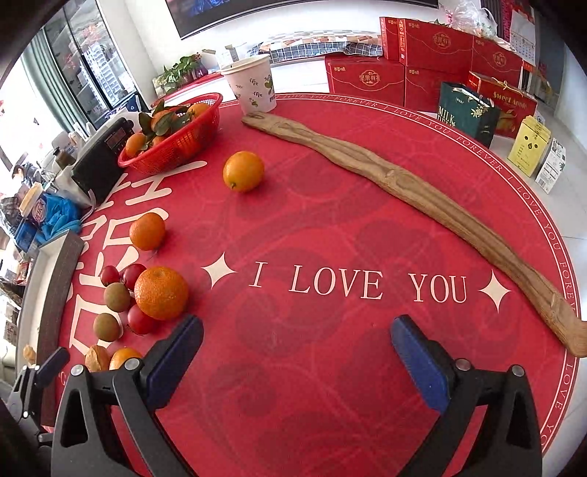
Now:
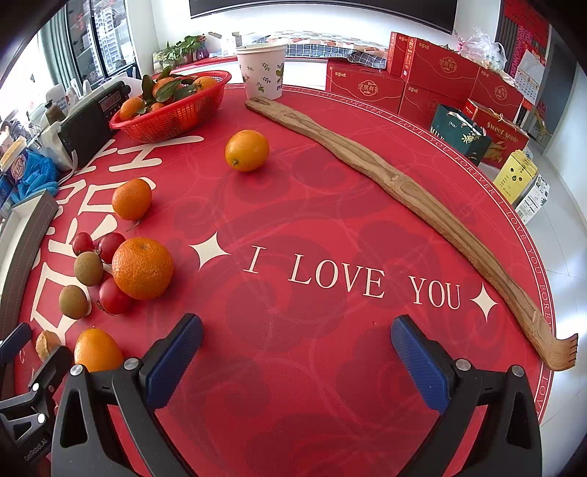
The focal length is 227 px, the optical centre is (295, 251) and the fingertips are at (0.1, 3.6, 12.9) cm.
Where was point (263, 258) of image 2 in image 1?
[265, 272]
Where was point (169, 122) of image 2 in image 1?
[171, 153]
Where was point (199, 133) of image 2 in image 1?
[202, 157]
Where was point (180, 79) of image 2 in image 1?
[173, 110]
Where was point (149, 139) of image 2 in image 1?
[157, 171]
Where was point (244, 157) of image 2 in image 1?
[240, 179]
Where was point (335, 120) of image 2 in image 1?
[328, 122]
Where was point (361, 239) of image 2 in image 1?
[358, 242]
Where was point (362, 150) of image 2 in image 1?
[355, 150]
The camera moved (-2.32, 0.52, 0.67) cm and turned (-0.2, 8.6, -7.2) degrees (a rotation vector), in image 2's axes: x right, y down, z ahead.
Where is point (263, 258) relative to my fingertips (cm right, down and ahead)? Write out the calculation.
In image 1: (265, 272)
Lens distortion: small
With the camera's turn undone = (265, 272) rotated by (0.2, -8.6, 7.2) degrees = (227, 266)
Shift in x = 227 - 263 = -36 px
Pixels from centre = 227 - 295 = -68 px
Depth = (focal length * move right - pixels from centre * move ahead) / shift = (227 * (-2.32) - (-68) * 0.67) / (-36) = (-526.64 - (-45.56)) / (-36) = -481.08 / (-36) = 13.4 cm
Right of the camera = (x - centre x) * depth / focal length = (263 - 295) * 13.4 / 227 = -1.9 cm
Down from the camera = (y - centre y) * depth / focal length = (258 - 251) * 13.4 / 227 = 0.4 cm
Offset = (right, down, depth) - fingertips = (-1.9, 0.4, 13.4) - (0.1, 3.6, 12.9) = (-2.0, -3.2, 0.5) cm
Between the fingers? no
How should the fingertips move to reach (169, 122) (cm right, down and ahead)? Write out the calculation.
In image 1: (171, 153)
Lens distortion: too large to triangulate
Depth: about 18.8 cm
Right of the camera: about -13.7 cm
Down from the camera: about -14.0 cm
Offset = (right, down, depth) - fingertips = (-13.7, -14.0, 18.8) - (0.1, 3.6, 12.9) = (-13.8, -17.6, 5.9) cm
Between the fingers? no
